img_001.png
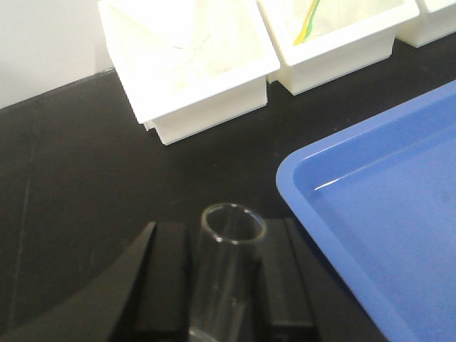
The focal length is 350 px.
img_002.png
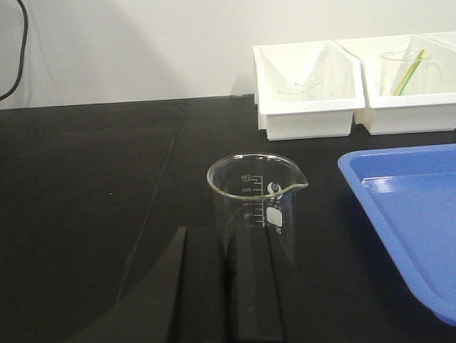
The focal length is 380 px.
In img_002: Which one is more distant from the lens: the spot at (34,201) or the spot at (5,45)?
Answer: spot at (5,45)
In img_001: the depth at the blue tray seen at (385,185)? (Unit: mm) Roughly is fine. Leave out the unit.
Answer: 290
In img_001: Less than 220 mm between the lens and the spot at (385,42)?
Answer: no
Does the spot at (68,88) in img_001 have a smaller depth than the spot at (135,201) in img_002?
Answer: no
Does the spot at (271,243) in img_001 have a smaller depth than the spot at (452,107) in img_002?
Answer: yes
